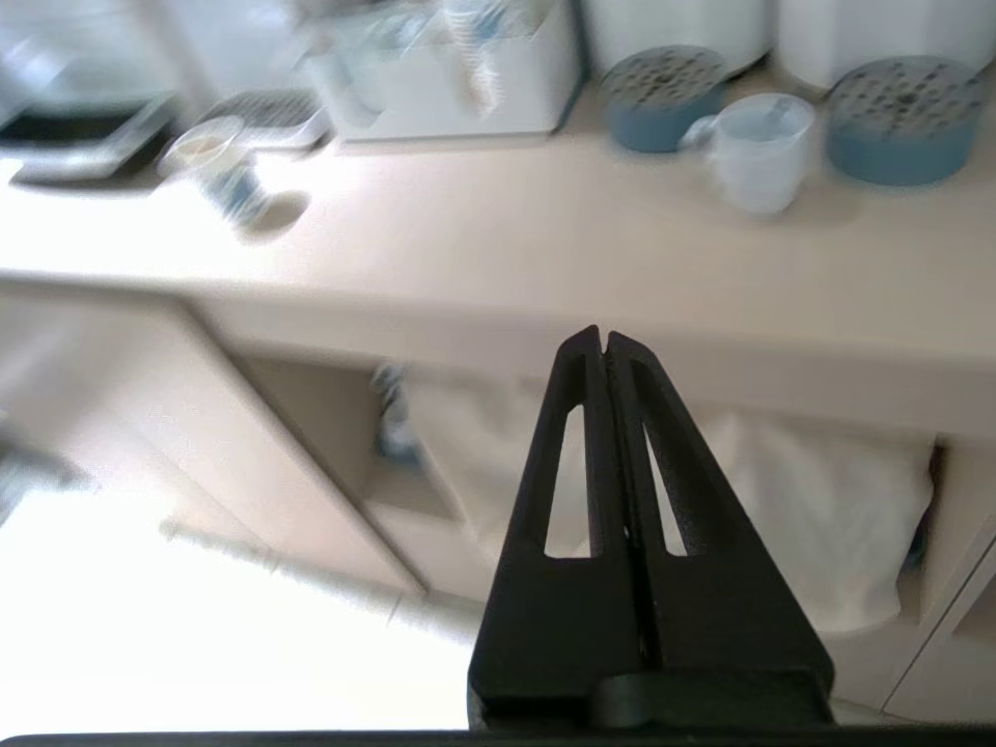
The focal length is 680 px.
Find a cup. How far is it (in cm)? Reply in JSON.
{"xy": [759, 146], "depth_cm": 52.2}
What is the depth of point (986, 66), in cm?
63.4
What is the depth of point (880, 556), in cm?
79.9
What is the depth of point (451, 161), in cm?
73.2
